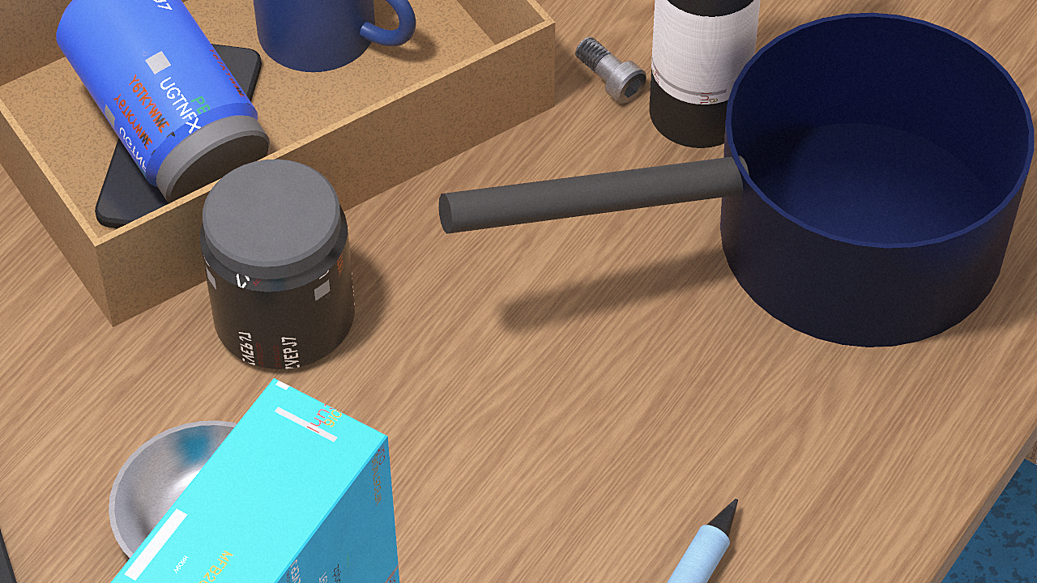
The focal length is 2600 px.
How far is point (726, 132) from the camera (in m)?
1.434
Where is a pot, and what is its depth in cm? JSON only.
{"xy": [842, 168], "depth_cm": 153.4}
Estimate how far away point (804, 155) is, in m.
1.540
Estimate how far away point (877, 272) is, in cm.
140.2
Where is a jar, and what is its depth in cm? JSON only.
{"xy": [277, 264], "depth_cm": 137.6}
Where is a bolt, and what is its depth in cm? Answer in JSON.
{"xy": [612, 70], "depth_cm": 156.0}
